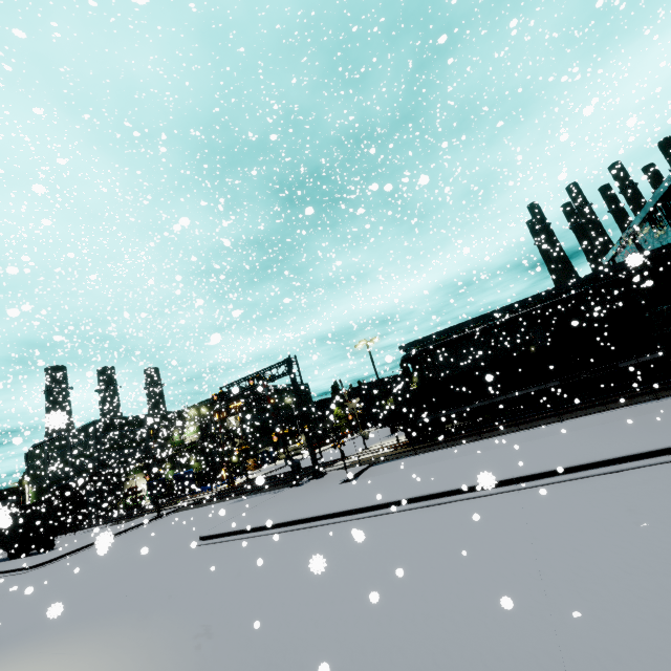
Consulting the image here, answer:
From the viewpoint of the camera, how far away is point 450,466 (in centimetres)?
1463

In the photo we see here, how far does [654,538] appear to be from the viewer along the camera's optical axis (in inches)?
223

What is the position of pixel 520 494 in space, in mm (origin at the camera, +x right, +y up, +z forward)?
(5261, -4516, 9539)

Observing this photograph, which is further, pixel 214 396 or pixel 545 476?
pixel 214 396

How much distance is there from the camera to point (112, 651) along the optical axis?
7.44 metres

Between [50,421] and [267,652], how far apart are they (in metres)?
5.61

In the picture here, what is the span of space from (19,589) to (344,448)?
3580 cm

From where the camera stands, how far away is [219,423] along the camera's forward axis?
4109cm

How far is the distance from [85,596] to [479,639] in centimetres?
1486

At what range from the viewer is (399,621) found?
5488 millimetres

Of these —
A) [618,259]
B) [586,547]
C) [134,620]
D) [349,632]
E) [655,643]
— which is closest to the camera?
[655,643]

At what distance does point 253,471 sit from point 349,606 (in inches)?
2140

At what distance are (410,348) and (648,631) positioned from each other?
41640mm

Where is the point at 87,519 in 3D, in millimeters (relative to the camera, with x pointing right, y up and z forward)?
(-36052, -26753, 48781)

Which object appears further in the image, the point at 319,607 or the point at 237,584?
the point at 237,584

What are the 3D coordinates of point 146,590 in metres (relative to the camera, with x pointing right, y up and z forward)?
(-6.19, -8.35, 10.98)

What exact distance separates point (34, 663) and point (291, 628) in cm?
714

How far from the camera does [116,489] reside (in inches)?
2135

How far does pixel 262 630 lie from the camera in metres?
6.44

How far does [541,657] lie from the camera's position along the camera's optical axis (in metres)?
4.01

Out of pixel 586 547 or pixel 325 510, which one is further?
pixel 325 510

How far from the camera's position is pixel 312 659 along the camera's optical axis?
5.17 m

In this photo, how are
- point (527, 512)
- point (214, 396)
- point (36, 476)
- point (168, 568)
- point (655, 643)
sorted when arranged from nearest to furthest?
point (655, 643) → point (527, 512) → point (168, 568) → point (214, 396) → point (36, 476)
